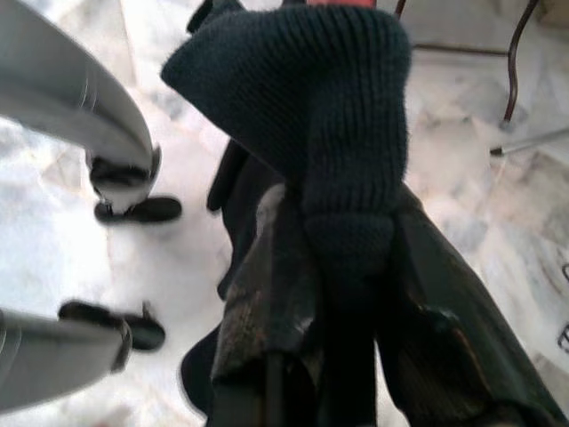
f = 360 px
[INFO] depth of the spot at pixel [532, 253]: 38 inches.
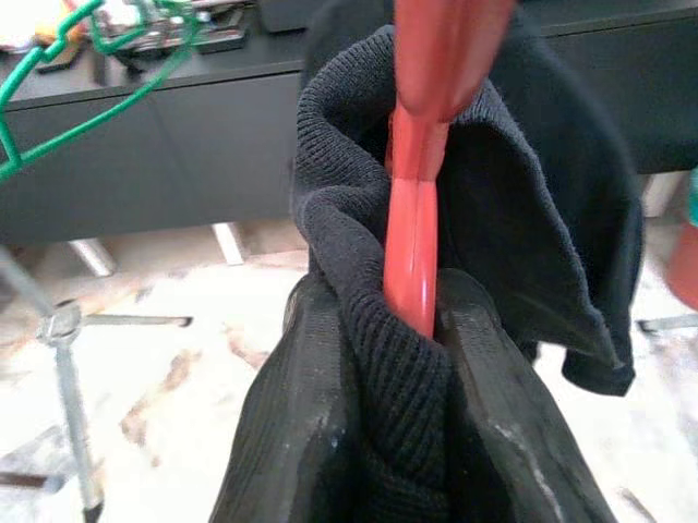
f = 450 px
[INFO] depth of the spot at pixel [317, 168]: 4 inches.
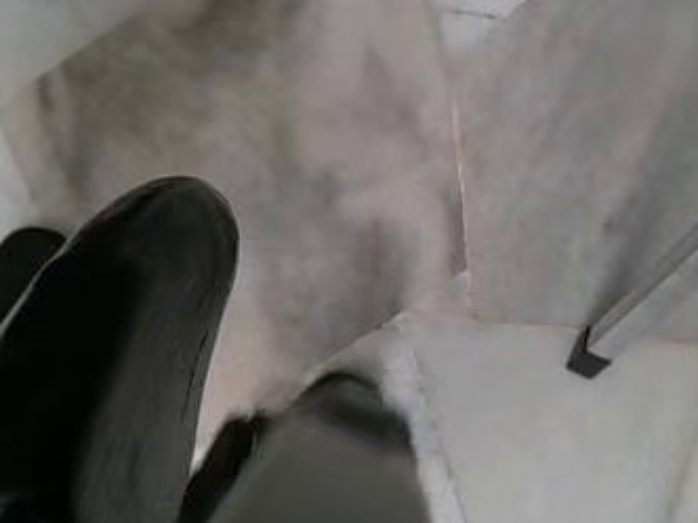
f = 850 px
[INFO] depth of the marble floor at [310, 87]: 23 inches.
